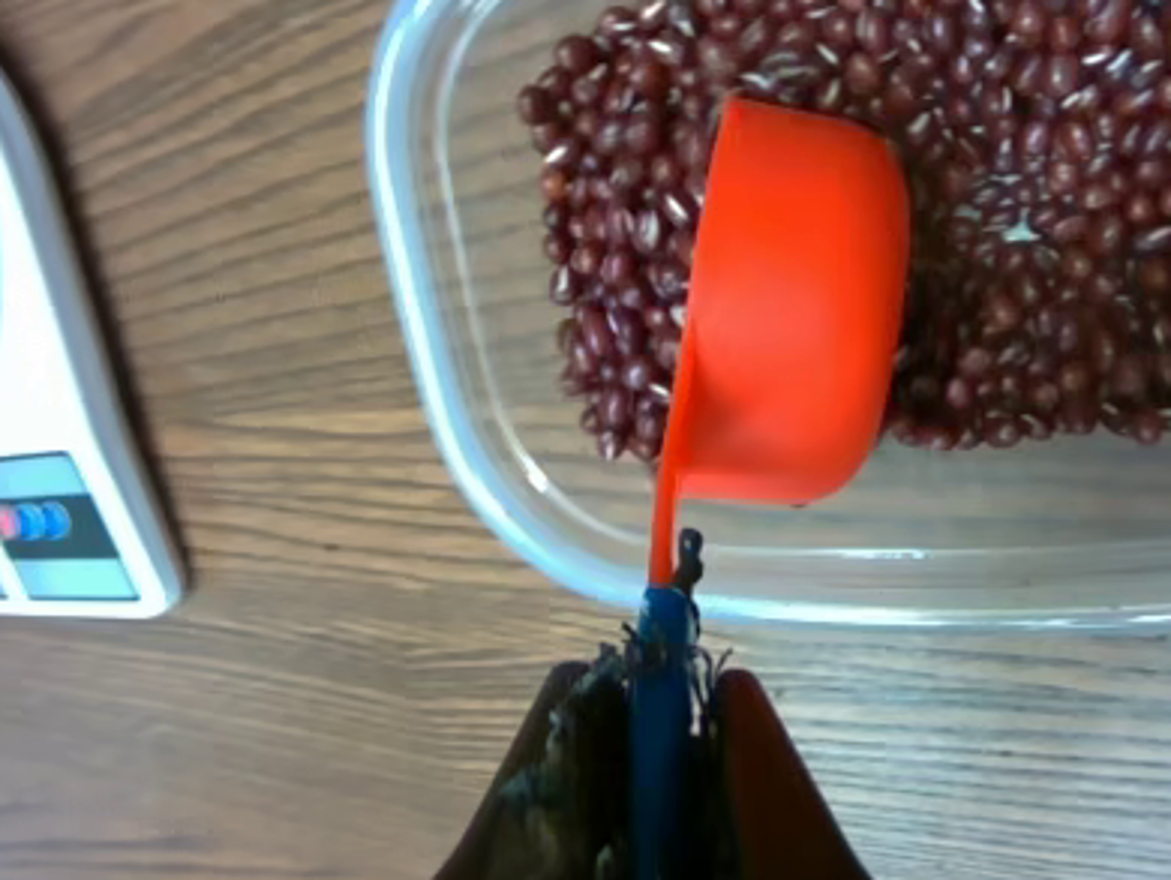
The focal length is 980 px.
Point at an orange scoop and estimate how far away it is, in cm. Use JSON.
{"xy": [797, 289], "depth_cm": 13.8}
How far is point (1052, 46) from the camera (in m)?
0.154
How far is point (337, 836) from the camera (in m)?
0.327
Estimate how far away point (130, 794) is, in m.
0.374
